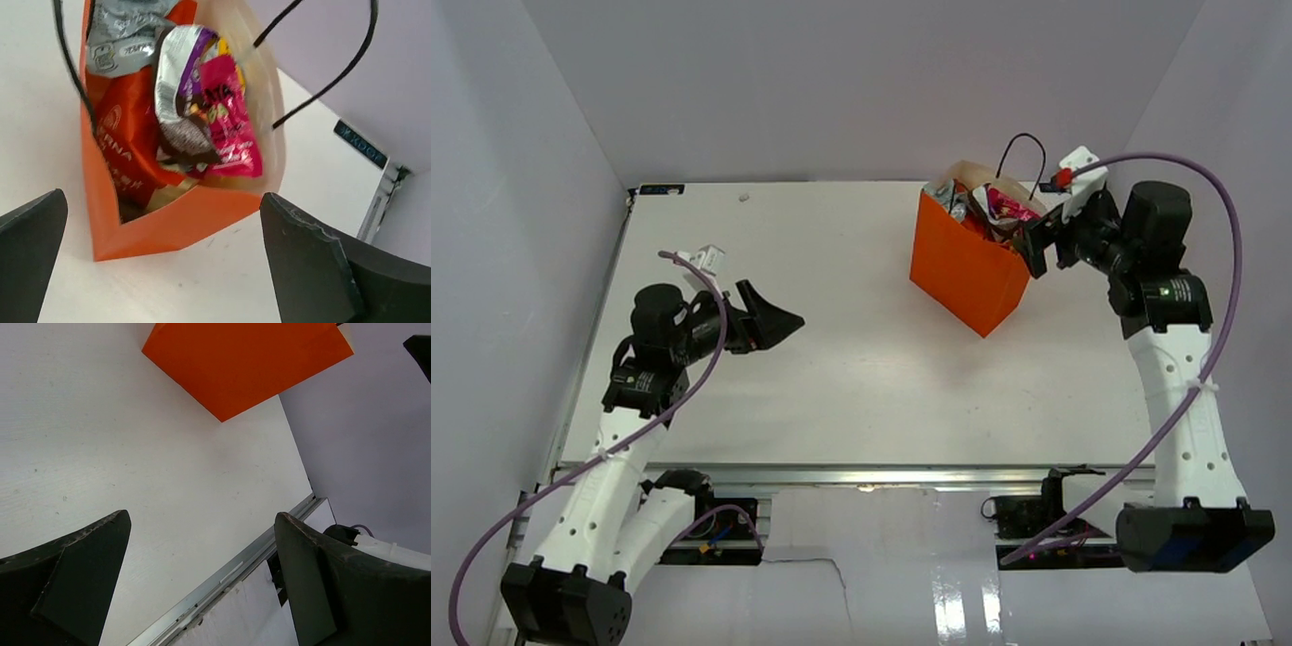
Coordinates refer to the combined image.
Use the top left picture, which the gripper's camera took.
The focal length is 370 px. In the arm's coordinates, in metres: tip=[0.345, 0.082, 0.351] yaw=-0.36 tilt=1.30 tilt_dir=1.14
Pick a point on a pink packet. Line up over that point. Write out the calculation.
Pink packet: pixel (230, 115)
Where the gripper would land: (103, 276)
Error right in the picture ≈ 0.070 m
Error up in the picture ≈ 0.099 m
Picture right, in the arm's axes = (cos(yaw), sin(yaw)) = (cos(-0.36), sin(-0.36)) = (0.936, -0.352)
Picture up, in the arm's axes = (-sin(yaw), cos(yaw)) = (0.352, 0.936)
Move = error right × picture right + error up × picture up = 0.070 × (0.936, -0.352) + 0.099 × (0.352, 0.936) = (0.100, 0.068) m
Target = tip + move = (0.345, 0.082) + (0.100, 0.068) = (0.445, 0.150) m
Distance to move = √(0.100² + 0.068²) = 0.121 m
Already lined up (within 0.02 m)? 0.121 ≥ 0.02, so no
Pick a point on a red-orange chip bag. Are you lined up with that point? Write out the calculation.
Red-orange chip bag: pixel (125, 145)
Where the gripper would land: (103, 276)
Error right in the picture ≈ -0.007 m, after correcting for the viewing angle (in raw pixels, the point is right of the landing spot)
Error up in the picture ≈ 0.078 m
Picture right, in the arm's axes = (cos(yaw), sin(yaw)) = (cos(-0.36), sin(-0.36)) = (0.936, -0.352)
Picture up, in the arm's axes = (-sin(yaw), cos(yaw)) = (0.352, 0.936)
Move = error right × picture right + error up × picture up = -0.007 × (0.936, -0.352) + 0.078 × (0.352, 0.936) = (0.021, 0.075) m
Target = tip + move = (0.345, 0.082) + (0.021, 0.075) = (0.366, 0.157) m
Distance to move = √(0.021² + 0.075²) = 0.078 m
Lined up (within 0.02 m)? 0.078 ≥ 0.02, so no
